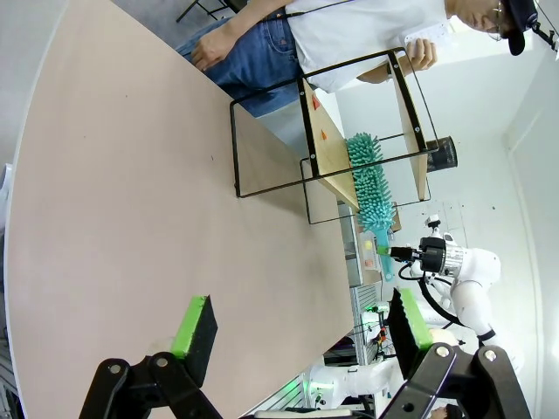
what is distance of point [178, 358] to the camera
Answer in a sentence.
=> The z-distance from the camera to point [178, 358] is 100 millimetres.
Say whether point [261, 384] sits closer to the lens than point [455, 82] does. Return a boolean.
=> True
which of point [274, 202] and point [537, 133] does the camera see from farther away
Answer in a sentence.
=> Of point [274, 202] and point [537, 133], the one with the larger depth is point [537, 133].
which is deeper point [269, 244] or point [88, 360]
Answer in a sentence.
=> In terms of distance to the camera, between point [269, 244] and point [88, 360] the larger belongs to point [269, 244].
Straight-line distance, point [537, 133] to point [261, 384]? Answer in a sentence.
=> Point [537, 133] and point [261, 384] are 2871 millimetres apart.
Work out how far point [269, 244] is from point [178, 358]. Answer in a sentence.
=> Between point [269, 244] and point [178, 358], the distance is 563 millimetres.
